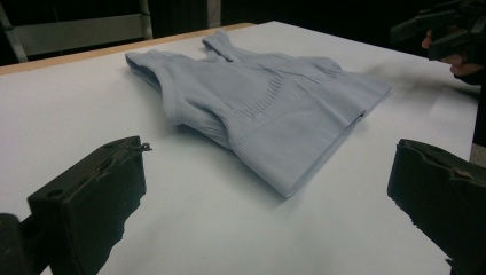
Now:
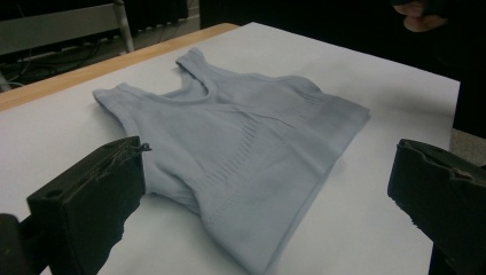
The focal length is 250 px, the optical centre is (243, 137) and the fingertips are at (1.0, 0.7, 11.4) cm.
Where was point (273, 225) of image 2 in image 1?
[299, 158]
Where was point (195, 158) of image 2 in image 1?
[223, 100]
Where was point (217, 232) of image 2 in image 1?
[244, 151]
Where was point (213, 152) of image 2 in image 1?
[240, 96]
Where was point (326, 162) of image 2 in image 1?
[350, 116]
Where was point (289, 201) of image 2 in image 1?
[314, 144]
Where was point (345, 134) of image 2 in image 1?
[368, 101]
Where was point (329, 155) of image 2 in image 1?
[354, 110]
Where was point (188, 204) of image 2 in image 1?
[216, 136]
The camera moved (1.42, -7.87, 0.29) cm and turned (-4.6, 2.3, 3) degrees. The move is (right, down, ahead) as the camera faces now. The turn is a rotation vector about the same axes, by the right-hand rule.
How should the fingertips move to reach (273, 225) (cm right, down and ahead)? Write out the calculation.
Same point in image 1: (299, 158)
Lens distortion: small
Without the rotation = (299, 158) rotated by (4.6, -2.3, -3) degrees = (289, 135)
Disparity in y = 135 - 225 = -90 px
Pixels from centre = 135 - 137 = -2 px
Depth = (focal length × move down - pixels from centre × move ahead) / disparity = (250 × (-7.87) - (-2) × 0.29) / (-90) = (-1967.5 - (-0.58)) / (-90) = -1966.92 / (-90) = 21.9 cm
Right of the camera = (x - centre x) × depth / focal length = (273 - 243) × 21.9 / 250 = 2.6 cm
Down from the camera = (y - centre y) × depth / focal length = (225 - 137) × 21.9 / 250 = 7.7 cm
Offset = (right, down, depth) - fingertips = (2.6, 7.7, 21.9) - (1.0, 0.7, 11.4) = (1.6, 7.0, 10.5) cm
If I closed now, would that point be between the fingertips? no
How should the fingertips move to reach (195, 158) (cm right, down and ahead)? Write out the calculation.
Same point in image 1: (223, 100)
Lens distortion: small
Without the rotation = (223, 100) rotated by (4.6, -2.3, -3) degrees = (210, 80)
Disparity in y = 80 - 158 = -78 px
Pixels from centre = 80 - 137 = -57 px
Depth = (focal length × move down - pixels from centre × move ahead) / disparity = (250 × (-7.87) - (-57) × 0.29) / (-78) = (-1967.5 - (-16.53)) / (-78) = -1950.97 / (-78) = 25.0 cm
Right of the camera = (x - centre x) × depth / focal length = (195 - 243) × 25.0 / 250 = -4.8 cm
Down from the camera = (y - centre y) × depth / focal length = (158 - 137) × 25.0 / 250 = 2.1 cm
Offset = (right, down, depth) - fingertips = (-4.8, 2.1, 25.0) - (1.0, 0.7, 11.4) = (-5.8, 1.4, 13.6) cm
If I closed now, would that point be between the fingertips? no
